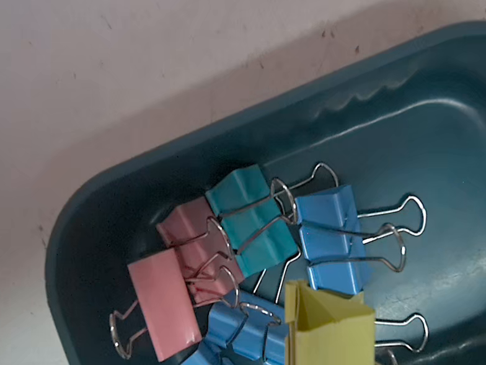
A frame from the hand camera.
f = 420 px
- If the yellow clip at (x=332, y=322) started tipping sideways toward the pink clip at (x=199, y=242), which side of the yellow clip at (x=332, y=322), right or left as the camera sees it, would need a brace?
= left
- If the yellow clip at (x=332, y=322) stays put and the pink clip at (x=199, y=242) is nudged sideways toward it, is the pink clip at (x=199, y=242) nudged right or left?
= right
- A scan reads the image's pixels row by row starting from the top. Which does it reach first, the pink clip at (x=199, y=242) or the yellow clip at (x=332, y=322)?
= the pink clip
